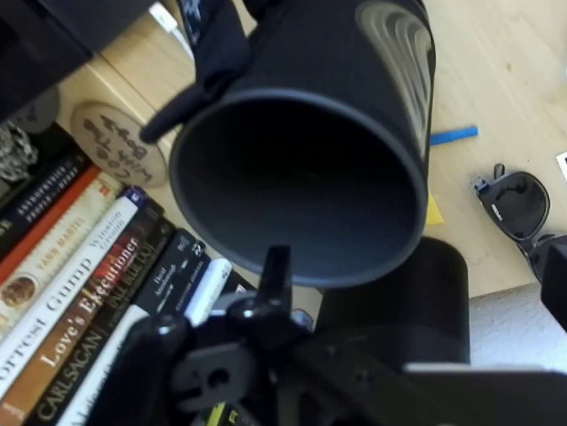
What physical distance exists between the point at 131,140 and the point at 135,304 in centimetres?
13.0

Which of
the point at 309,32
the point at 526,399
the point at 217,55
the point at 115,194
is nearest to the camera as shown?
the point at 526,399

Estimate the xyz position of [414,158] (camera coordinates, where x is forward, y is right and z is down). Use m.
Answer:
(0.159, 0.046, -0.019)

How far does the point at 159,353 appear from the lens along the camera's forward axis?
10.0 centimetres

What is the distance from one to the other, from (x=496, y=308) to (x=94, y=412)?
1.584 ft

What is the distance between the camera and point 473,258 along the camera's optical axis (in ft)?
1.39

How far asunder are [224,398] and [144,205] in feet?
1.08

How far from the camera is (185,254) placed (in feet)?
1.44

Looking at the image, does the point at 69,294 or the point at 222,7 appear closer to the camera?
the point at 222,7

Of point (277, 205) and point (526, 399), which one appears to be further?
point (277, 205)

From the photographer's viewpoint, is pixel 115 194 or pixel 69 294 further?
pixel 115 194

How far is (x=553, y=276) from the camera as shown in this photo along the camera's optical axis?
0.14m

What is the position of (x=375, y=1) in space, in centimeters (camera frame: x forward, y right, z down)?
(22.0, 4.4, -10.1)

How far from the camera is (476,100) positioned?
32.0 cm

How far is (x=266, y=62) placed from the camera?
16.9cm

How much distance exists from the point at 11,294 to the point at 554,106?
38.8cm

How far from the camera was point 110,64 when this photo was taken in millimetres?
371

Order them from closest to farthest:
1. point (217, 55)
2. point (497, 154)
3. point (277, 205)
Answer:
point (217, 55)
point (277, 205)
point (497, 154)

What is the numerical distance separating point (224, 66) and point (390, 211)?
0.10 m

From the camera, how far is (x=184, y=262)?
434 millimetres

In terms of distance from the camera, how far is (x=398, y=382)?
0.08m

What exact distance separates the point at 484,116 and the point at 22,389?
355 mm

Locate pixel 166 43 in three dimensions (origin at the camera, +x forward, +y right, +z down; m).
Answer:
(0.349, -0.084, -0.123)
